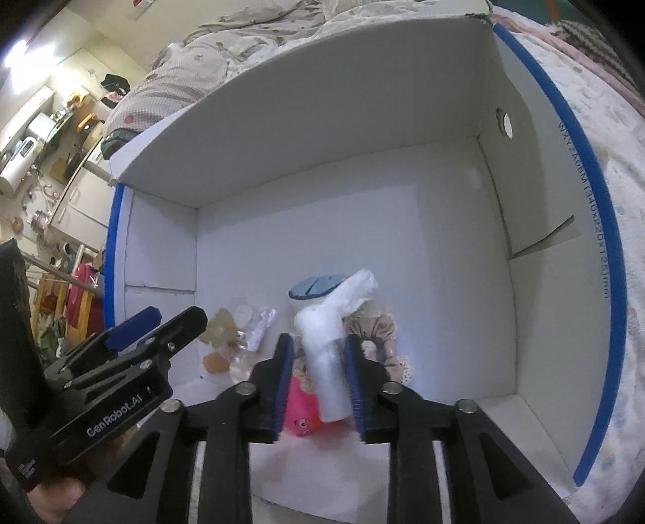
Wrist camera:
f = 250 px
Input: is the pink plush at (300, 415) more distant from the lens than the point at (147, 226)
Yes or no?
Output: no
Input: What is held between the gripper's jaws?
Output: A white rolled item
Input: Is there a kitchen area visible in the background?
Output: Yes, a kitchen area can be seen in the background.
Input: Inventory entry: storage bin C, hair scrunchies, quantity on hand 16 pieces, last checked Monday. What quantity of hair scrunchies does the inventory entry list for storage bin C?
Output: The entry lists 16 pieces.
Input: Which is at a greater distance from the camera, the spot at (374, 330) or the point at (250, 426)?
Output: The farther one is the spot at (374, 330).
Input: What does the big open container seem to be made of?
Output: It seems to be made of cardboard.
